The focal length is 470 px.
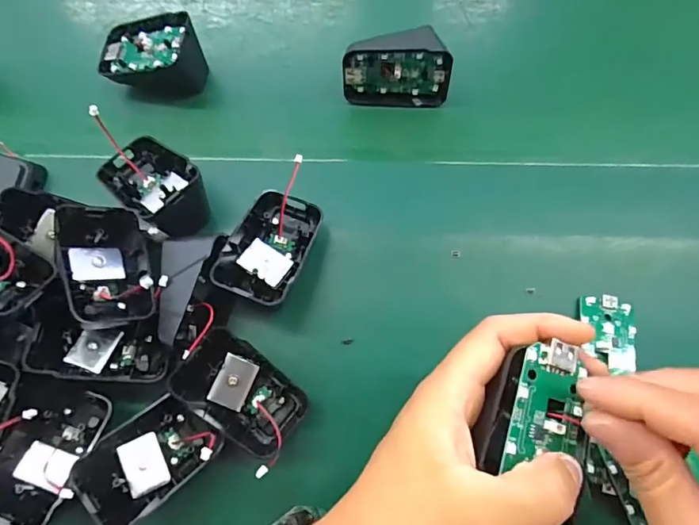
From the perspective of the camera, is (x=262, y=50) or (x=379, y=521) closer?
(x=379, y=521)

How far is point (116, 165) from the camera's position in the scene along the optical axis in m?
0.296

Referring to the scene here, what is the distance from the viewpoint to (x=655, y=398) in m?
0.158

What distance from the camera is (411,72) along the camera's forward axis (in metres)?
0.308

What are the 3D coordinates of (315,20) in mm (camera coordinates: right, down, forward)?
(-25, -182, 351)

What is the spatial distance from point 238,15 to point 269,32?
28mm

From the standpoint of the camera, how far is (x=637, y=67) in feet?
1.448

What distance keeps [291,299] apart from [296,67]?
0.573 feet

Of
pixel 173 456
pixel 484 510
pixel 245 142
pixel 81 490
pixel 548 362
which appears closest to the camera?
pixel 484 510

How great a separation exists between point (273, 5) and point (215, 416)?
29.8cm

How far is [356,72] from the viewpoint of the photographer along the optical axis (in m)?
0.307

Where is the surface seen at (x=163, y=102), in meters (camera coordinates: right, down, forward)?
(-0.131, -0.112, 0.327)

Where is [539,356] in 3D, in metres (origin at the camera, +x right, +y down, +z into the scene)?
(0.079, 0.039, 0.193)

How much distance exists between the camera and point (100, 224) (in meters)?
0.266

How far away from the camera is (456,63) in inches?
15.74

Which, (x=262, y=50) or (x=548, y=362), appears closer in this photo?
(x=548, y=362)

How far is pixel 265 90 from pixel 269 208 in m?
0.111

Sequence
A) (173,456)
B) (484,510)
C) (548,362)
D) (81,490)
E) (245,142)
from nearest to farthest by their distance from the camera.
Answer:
(484,510) → (548,362) → (81,490) → (173,456) → (245,142)

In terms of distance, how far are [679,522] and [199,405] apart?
8.31 inches

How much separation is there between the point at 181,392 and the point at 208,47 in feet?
0.824

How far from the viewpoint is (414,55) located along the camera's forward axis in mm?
299

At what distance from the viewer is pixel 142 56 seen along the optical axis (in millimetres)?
316

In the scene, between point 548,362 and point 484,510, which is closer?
point 484,510
